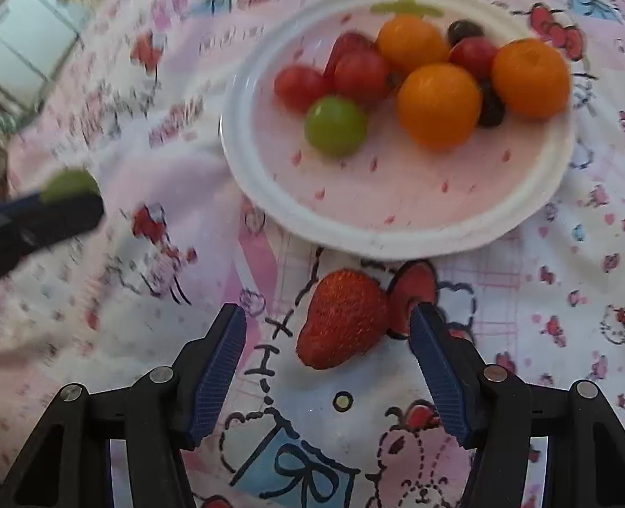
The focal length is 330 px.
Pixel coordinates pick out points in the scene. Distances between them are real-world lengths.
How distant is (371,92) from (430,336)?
12.3 cm

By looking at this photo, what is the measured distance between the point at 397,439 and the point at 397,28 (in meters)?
0.197

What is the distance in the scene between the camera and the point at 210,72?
21.2cm

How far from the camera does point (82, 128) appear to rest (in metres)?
0.243

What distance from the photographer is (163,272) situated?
0.175 metres

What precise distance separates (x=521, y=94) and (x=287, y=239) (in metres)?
0.136

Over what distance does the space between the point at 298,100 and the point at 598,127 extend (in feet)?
0.585

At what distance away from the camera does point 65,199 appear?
105 mm

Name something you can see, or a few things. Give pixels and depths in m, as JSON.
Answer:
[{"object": "white oval plate", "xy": [394, 238], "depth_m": 0.134}, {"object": "red strawberry", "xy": [341, 318], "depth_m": 0.123}]

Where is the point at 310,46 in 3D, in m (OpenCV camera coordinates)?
(-0.003, -0.139, 0.193)

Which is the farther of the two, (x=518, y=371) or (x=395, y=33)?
(x=395, y=33)

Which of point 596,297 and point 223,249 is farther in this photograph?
point 223,249

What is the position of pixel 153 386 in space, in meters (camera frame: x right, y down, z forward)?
(-0.041, 0.035, 0.074)

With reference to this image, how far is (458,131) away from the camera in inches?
5.31

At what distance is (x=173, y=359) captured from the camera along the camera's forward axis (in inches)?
6.26

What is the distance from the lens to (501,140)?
14.9 centimetres

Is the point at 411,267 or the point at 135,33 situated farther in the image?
the point at 135,33

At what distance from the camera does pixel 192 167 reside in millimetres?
180
